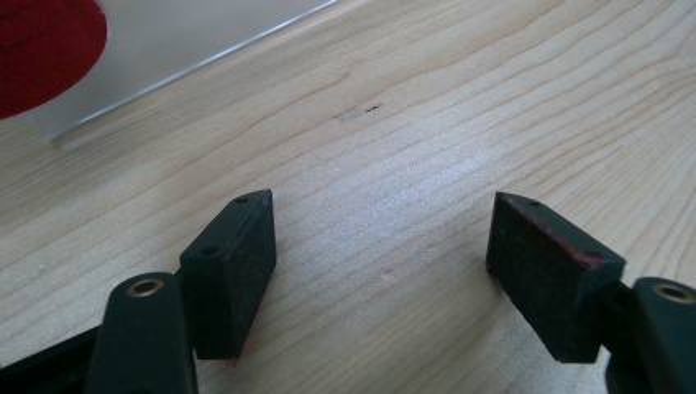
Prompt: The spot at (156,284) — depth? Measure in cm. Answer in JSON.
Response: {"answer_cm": 6.7}

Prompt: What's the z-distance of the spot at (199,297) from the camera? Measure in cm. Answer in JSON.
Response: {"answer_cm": 7.1}

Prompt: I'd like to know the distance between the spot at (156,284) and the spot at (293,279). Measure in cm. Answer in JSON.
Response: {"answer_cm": 5.8}

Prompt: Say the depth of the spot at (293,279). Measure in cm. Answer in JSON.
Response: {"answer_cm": 12.2}

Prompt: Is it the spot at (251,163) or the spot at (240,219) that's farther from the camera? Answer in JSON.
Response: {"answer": "spot at (251,163)"}

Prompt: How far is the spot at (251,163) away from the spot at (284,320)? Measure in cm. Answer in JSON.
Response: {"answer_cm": 6.6}

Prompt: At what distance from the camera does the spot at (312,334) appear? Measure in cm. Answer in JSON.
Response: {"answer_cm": 12.3}

